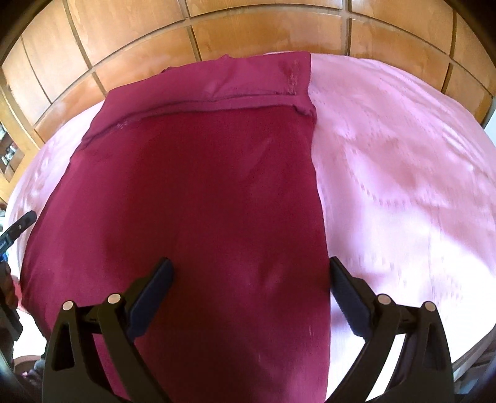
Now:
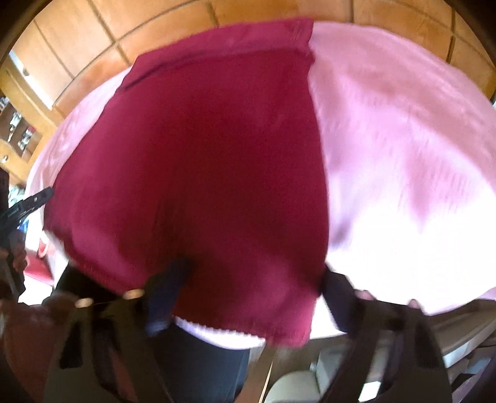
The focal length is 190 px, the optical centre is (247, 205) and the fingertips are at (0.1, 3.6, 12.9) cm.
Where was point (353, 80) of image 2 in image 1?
[360, 149]
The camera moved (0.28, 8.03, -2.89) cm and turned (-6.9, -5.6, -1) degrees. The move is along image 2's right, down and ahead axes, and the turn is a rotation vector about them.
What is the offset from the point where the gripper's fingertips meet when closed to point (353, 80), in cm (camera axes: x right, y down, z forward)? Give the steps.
In image 1: (360, 149)
Lens distortion: too large to triangulate
Depth by eye ≈ 15.0 cm
Right of the camera ≈ 11.5 cm
Down from the camera ≈ -13.7 cm
From the fingertips = (right, down, depth) − fingertips = (11.5, -13.7, 15.0) − (0.1, 3.6, 12.9) = (11.4, -17.3, 2.1) cm
Between the fingers? no
